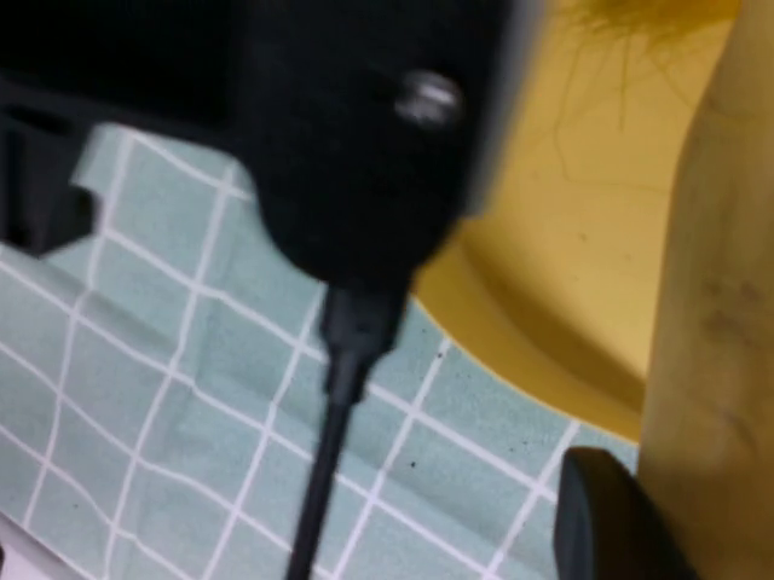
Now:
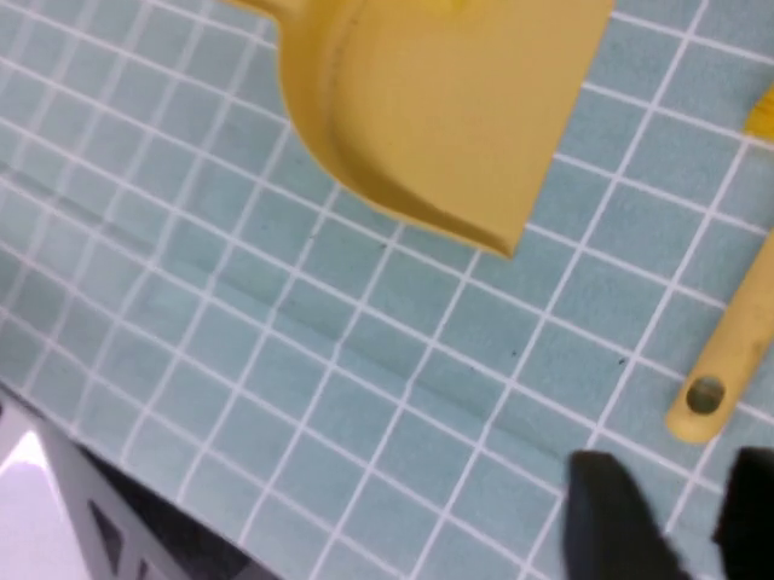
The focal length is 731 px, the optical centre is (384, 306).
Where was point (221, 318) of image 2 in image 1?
[296, 468]
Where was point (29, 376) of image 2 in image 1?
[28, 506]
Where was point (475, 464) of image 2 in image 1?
out of view
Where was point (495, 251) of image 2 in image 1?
out of view
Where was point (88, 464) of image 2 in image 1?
out of view
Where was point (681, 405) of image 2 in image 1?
out of view
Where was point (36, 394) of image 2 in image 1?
[46, 534]
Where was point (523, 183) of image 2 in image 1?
out of view
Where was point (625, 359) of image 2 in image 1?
out of view
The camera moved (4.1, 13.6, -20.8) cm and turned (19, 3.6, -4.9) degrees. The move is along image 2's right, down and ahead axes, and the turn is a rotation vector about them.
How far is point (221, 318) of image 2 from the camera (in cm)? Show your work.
Match in image 1: (296, 468)
Lens distortion: small
With the camera's turn undone = (296, 468) rotated by (-19, -3.6, 4.9) degrees = (205, 745)
Disparity in y = 745 - 318 = 427 px
Pixels from centre = 745 - 306 = 439 px
Depth = (focal length × move down - pixels from centre × move ahead) / disparity = (731 × 13.6 - 439 × (-20.8)) / 427 = (9941.6 - (-9131.2)) / 427 = 19072.8 / 427 = 44.7 cm
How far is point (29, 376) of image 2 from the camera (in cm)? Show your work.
Match in image 1: (28, 506)
Lens distortion: small
With the camera's turn undone = (28, 506) rotated by (-19, -3.6, 4.9) degrees = (-126, 776)
Disparity in y = 776 - 376 = 400 px
Pixels from centre = 776 - 306 = 470 px
Depth = (focal length × move down - pixels from centre × move ahead) / disparity = (731 × 13.6 - 470 × (-20.8)) / 400 = (9941.6 - (-9776)) / 400 = 19717.6 / 400 = 49.3 cm
